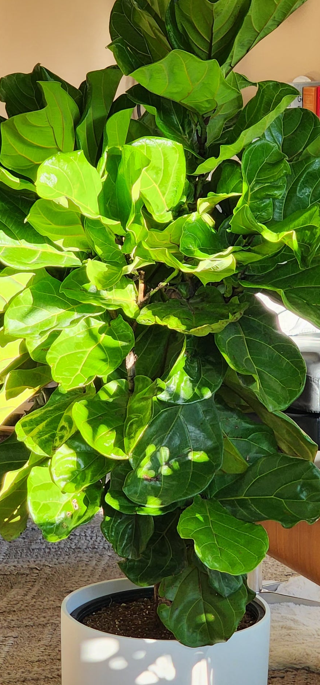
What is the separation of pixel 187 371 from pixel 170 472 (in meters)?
0.15

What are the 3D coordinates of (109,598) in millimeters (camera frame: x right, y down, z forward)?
(-89, 448, 1960)

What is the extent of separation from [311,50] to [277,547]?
409 centimetres

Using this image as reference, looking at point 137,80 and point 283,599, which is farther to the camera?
point 283,599

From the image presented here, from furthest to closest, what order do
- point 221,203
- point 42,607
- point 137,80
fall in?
point 42,607
point 221,203
point 137,80

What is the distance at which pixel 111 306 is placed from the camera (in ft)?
5.03

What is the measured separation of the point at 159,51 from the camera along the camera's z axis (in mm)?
1626

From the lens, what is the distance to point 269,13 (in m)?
1.54

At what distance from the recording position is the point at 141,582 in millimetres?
1699

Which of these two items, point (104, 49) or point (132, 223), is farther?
point (104, 49)

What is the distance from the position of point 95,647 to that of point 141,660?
8 centimetres

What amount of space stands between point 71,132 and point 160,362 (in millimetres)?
373

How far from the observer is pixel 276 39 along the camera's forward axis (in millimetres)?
6035

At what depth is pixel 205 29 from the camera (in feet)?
5.13

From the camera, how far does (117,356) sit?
1548mm

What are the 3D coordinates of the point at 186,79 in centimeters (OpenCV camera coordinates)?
(3, -35, 149)

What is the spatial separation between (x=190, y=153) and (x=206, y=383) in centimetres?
35

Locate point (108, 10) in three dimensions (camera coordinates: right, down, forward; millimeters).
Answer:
(-276, -1777, 5974)

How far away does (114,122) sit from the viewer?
156 centimetres

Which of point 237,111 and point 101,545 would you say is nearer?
point 237,111

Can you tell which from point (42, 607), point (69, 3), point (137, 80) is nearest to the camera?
point (137, 80)

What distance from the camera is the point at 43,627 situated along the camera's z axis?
2.74 m

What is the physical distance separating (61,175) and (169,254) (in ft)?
0.59
